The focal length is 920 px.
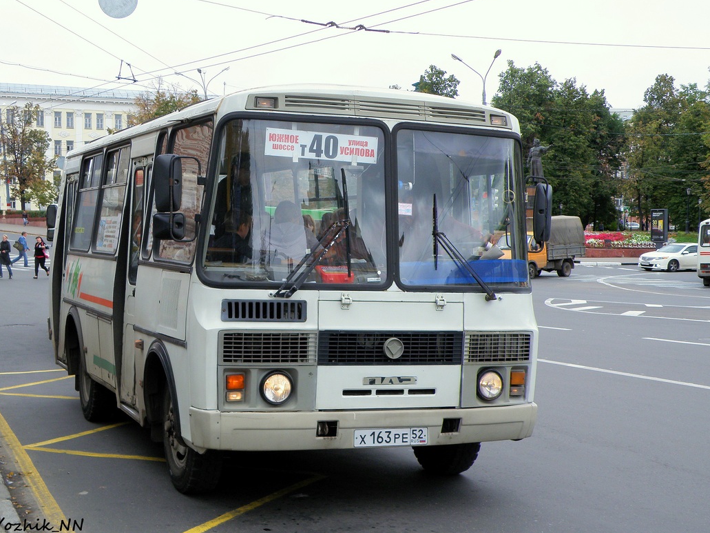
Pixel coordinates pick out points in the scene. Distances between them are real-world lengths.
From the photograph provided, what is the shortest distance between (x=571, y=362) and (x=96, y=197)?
24.4 ft

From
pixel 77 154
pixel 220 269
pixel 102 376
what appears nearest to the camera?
pixel 220 269

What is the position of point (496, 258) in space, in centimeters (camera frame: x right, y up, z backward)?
(93, 5, -605)

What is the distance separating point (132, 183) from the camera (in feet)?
24.6

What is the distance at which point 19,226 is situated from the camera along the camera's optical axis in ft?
253

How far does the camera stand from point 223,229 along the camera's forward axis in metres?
5.57

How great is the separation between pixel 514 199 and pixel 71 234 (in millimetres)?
5371

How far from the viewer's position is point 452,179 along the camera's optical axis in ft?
19.7

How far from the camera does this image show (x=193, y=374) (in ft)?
18.1

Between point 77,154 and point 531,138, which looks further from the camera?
point 531,138

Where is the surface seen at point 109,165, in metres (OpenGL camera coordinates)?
(-2.22, 0.91, -8.32)

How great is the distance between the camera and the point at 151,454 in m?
7.50

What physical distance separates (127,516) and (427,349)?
2141 mm

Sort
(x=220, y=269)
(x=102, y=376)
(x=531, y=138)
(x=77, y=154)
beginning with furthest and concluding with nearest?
(x=531, y=138) → (x=77, y=154) → (x=102, y=376) → (x=220, y=269)

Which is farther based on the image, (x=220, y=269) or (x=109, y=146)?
(x=109, y=146)

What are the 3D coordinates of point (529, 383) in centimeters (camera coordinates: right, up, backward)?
(115, -76, -602)

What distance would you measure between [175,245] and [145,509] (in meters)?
1.71

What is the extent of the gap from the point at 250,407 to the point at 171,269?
1.21m

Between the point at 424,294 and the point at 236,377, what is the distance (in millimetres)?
1273

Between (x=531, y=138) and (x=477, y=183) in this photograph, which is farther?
(x=531, y=138)

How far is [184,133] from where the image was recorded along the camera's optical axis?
20.6ft

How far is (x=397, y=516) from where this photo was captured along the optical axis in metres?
5.71

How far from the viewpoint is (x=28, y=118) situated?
261 ft
